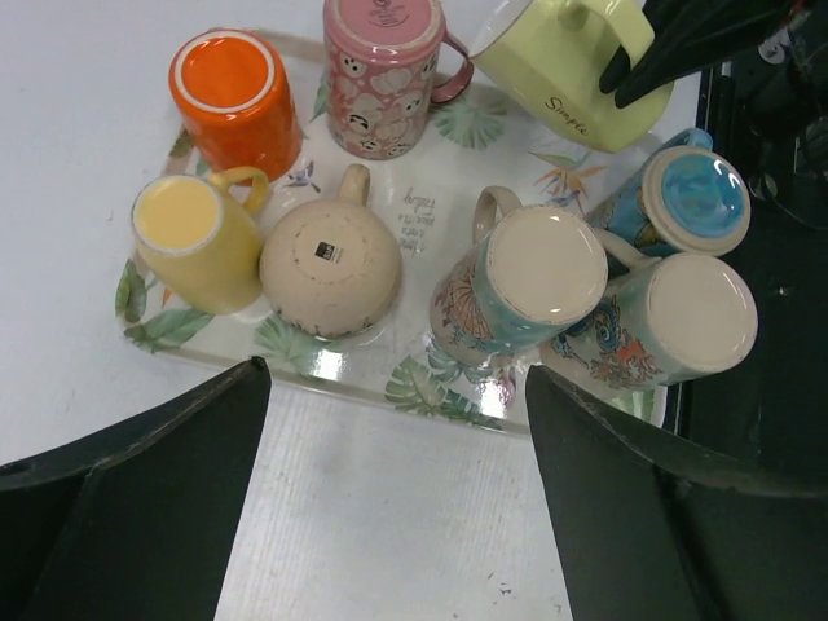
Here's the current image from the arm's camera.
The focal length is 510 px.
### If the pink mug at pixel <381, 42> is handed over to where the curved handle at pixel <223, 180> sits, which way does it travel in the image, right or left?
Left

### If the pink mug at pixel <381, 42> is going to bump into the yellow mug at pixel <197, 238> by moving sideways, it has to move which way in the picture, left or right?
Left

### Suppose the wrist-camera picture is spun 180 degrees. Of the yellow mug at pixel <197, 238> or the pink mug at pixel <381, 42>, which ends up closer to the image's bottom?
The pink mug

